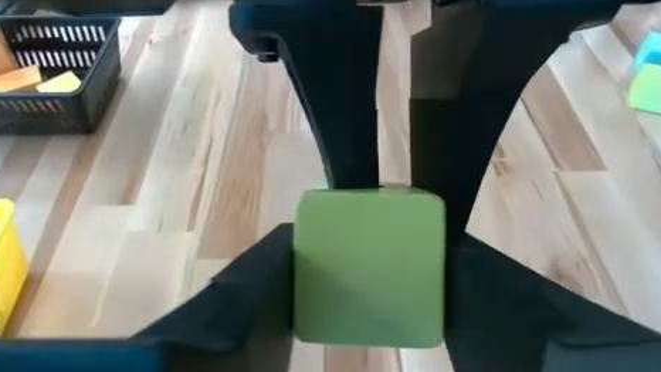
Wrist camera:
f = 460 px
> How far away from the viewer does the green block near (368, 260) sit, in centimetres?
The camera is 9.1 centimetres from the green block near (368, 260).
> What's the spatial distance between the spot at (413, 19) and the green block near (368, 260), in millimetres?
Straight line: 454 millimetres.
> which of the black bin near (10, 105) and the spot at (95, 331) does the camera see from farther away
It would be the black bin near (10, 105).
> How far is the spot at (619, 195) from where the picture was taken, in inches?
It's 13.3 inches away.
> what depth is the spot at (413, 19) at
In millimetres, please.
I'd estimate 492 millimetres.
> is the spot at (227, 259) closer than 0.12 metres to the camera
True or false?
false
